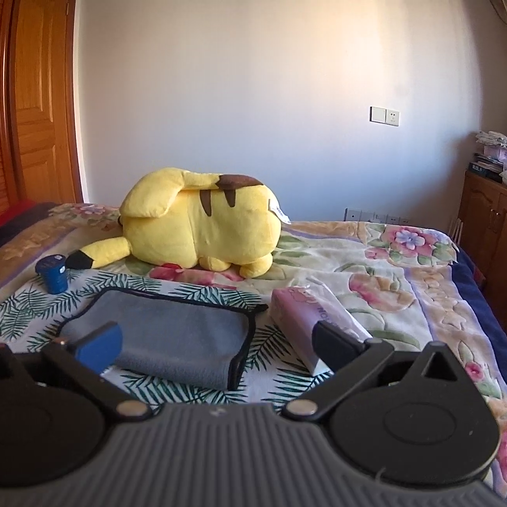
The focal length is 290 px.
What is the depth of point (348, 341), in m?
0.097
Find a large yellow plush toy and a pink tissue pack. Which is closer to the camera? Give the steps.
Large yellow plush toy: pixel (185, 218), depth ≈ 63.8 cm
Pink tissue pack: pixel (296, 309), depth ≈ 41.2 cm
Depths: 41.2 < 63.8
Answer: pink tissue pack
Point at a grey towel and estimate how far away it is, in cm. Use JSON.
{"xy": [181, 340], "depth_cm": 41.6}
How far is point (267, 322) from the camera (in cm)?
47.1
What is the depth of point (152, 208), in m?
0.612
